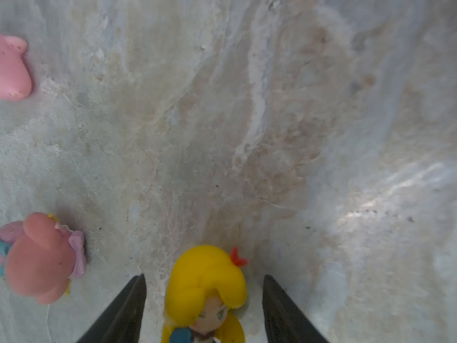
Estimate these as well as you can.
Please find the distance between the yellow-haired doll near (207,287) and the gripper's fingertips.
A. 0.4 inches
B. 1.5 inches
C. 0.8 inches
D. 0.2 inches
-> C.
